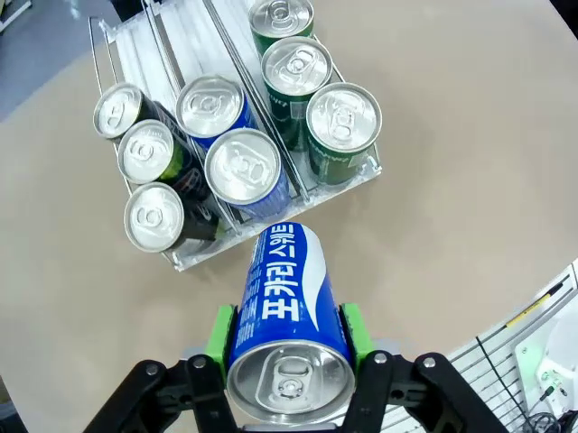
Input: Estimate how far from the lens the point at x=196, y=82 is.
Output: 22.3 centimetres.
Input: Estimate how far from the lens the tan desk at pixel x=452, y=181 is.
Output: 34.3 centimetres.
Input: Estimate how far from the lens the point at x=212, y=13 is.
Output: 37.9 centimetres.
